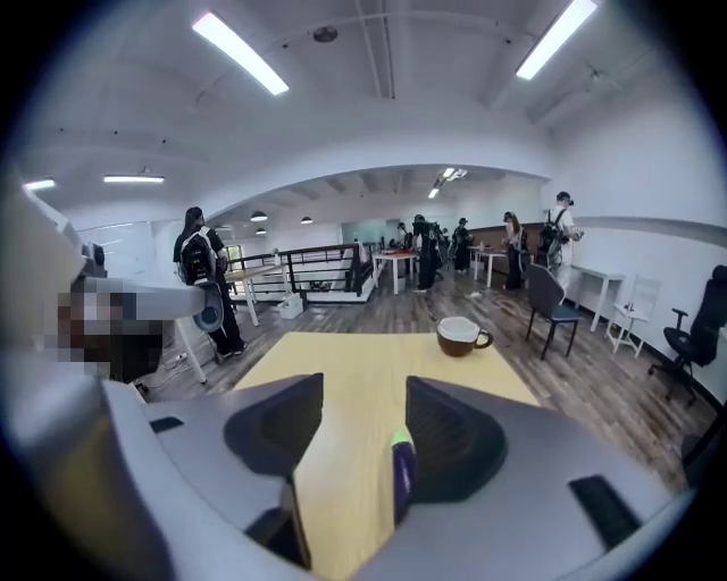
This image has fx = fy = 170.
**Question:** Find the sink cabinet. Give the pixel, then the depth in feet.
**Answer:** I can't find the sink cabinet in this picture.

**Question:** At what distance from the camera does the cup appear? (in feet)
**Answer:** 1.2 ft

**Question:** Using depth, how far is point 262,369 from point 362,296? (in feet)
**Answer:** 9.1 ft

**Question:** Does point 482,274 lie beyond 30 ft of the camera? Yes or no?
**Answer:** no

